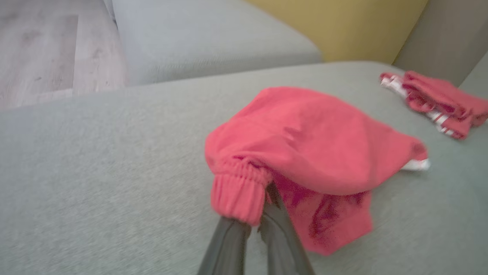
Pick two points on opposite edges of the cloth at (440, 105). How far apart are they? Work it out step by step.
Real span ≈ 20.6 cm
Opposite edges: (380, 77), (481, 124)
Apparent span = √((481 − 380)² + (124 − 77)²) = 111 px
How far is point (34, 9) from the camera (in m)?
1.567
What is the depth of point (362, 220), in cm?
18.0
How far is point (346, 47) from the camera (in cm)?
67.8
